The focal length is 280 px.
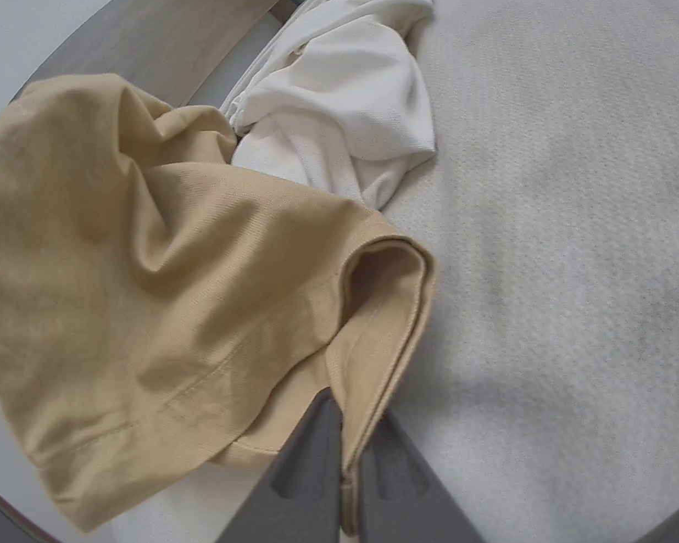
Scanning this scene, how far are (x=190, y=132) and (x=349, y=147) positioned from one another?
7.8cm

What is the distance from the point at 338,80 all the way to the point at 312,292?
0.291ft

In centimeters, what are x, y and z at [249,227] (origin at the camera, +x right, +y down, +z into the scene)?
(-2.7, -1.3, 8.3)

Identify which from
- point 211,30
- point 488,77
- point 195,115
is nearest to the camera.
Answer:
point 488,77

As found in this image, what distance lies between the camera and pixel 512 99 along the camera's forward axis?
8.1cm

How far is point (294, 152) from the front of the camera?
0.12 meters

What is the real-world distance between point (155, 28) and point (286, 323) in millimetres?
943

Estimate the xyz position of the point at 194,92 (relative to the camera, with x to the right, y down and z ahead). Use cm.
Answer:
(-39.5, -47.0, 62.7)

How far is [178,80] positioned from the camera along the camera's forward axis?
594 mm

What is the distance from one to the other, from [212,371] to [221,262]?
37 mm

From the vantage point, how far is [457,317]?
0.07 m

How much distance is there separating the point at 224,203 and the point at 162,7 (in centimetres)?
97.7

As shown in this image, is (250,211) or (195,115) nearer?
(250,211)

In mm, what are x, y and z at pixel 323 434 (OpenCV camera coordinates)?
(-4, 43, 71)

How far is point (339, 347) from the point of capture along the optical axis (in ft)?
0.28

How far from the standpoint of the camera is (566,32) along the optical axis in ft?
0.22

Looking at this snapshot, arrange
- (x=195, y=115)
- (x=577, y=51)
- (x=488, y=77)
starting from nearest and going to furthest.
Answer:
(x=577, y=51), (x=488, y=77), (x=195, y=115)

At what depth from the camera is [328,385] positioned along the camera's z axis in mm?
86

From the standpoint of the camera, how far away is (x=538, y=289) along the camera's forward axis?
0.200 ft

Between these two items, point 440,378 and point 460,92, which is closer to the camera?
point 440,378

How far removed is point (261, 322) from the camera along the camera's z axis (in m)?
0.09

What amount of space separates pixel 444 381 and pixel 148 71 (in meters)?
0.88

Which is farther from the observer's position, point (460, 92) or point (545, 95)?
point (460, 92)
